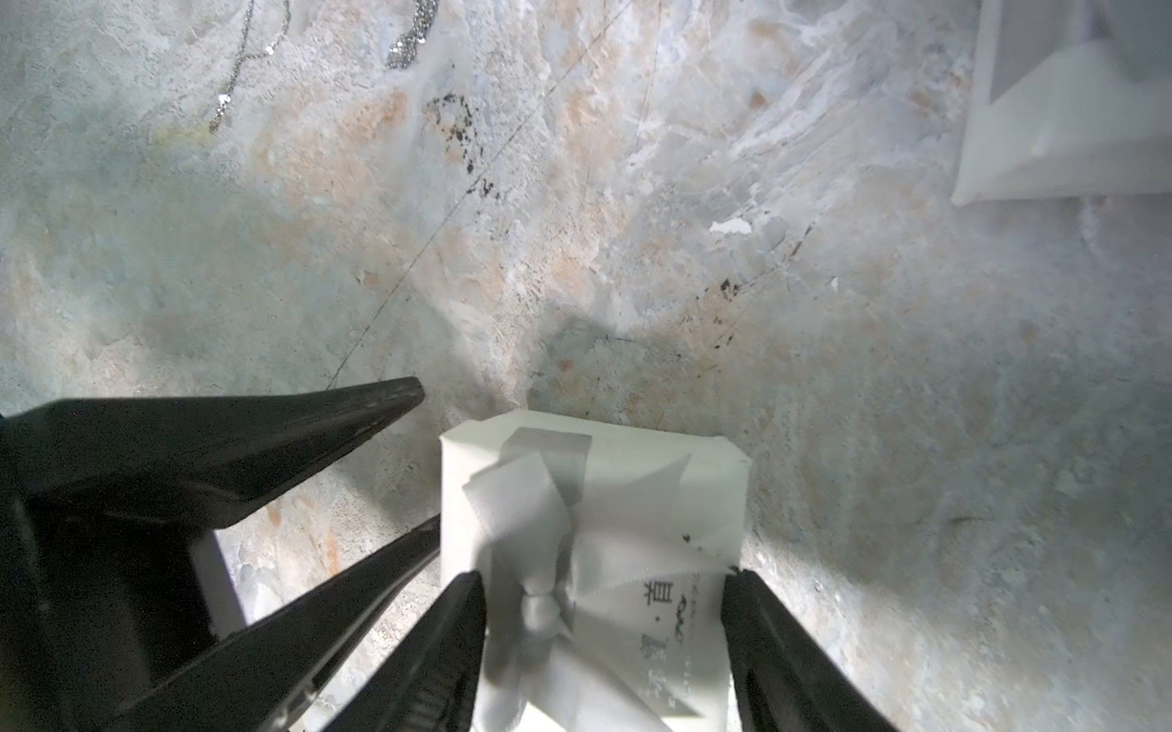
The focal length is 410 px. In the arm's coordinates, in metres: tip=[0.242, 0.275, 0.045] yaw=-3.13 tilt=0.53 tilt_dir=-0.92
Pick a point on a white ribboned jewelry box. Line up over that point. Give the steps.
White ribboned jewelry box: at (649, 629)
Going straight down, the gripper lands at: (599, 596)
Error right in the picture: about 0.012 m
Error up in the picture: about -0.004 m
Picture right, in the arm's axes = (cos(yaw), sin(yaw)) = (cos(-3.13), sin(-3.13)) = (-1.000, -0.012)
Picture up, in the arm's axes = (-sin(yaw), cos(yaw)) = (0.012, -1.000)
Move = error right * picture right + error up * picture up = 0.012 * (-1.000, -0.012) + (-0.004) * (0.012, -1.000) = (-0.012, 0.004) m
Goal = tip + move = (0.242, 0.275) + (-0.012, 0.004) = (0.230, 0.279) m
Distance to move = sqrt((-0.012)^2 + 0.004^2) = 0.013 m
Lined up before the move (within 0.02 m)? 0.013 < 0.02, so yes
